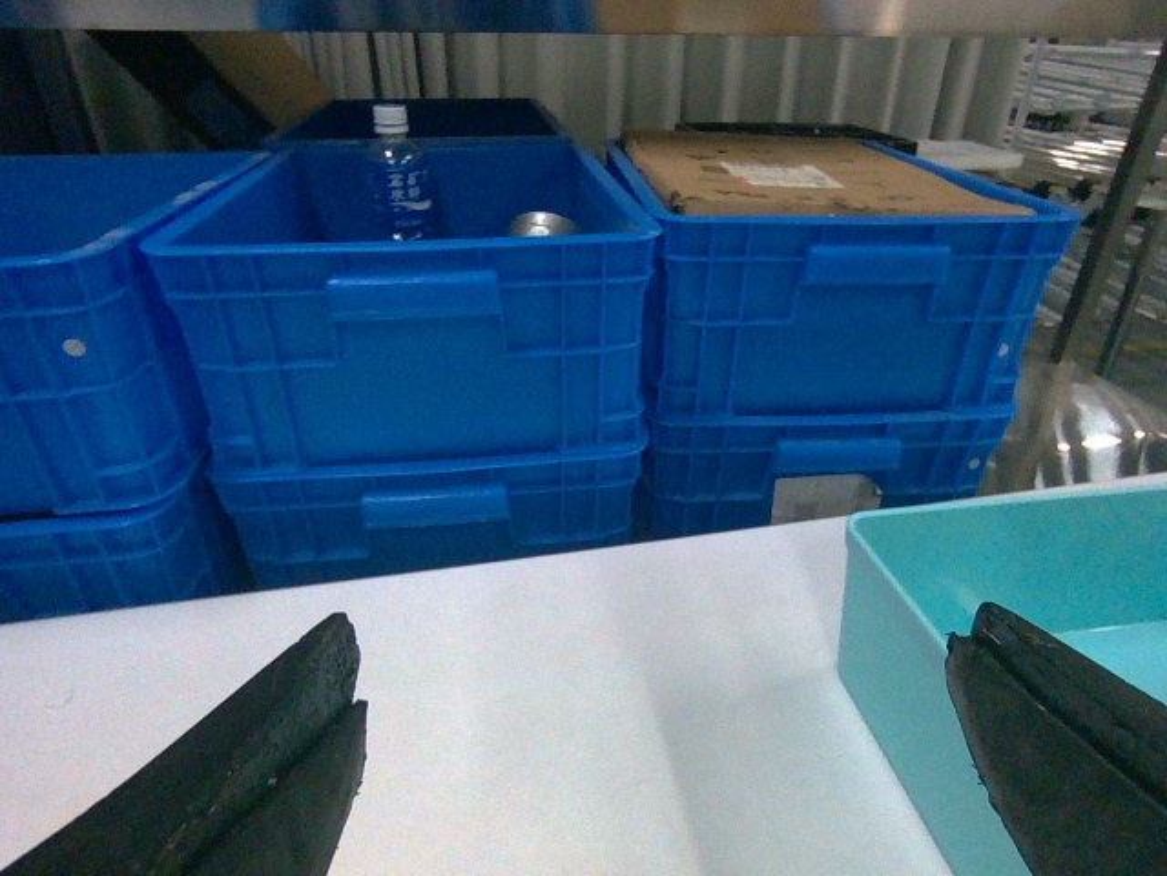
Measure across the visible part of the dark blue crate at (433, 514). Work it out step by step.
Real span ~ 29.2 cm
Endpoints: (239, 528), (632, 500)
Apparent span = sqrt((632 - 239)**2 + (528 - 500)**2) = 394 px
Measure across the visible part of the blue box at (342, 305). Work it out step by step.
Real span ~ 29.2 cm
Endpoints: (180, 316), (644, 286)
Apparent span = sqrt((644 - 180)**2 + (316 - 286)**2) = 465 px
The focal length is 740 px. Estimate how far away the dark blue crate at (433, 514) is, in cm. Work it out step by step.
Depth = focal length * real span / apparent span = 740 * 29.2 / 394 = 54.8 cm
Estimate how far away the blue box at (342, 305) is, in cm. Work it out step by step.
Depth = focal length * real span / apparent span = 740 * 29.2 / 465 = 46.5 cm
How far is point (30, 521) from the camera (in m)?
0.46
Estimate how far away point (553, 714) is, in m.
0.40
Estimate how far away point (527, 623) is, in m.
0.47
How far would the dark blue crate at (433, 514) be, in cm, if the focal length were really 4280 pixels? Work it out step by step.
Depth = focal length * real span / apparent span = 4280 * 29.2 / 394 = 317.2 cm
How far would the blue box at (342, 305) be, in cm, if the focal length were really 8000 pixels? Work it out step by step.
Depth = focal length * real span / apparent span = 8000 * 29.2 / 465 = 502.4 cm
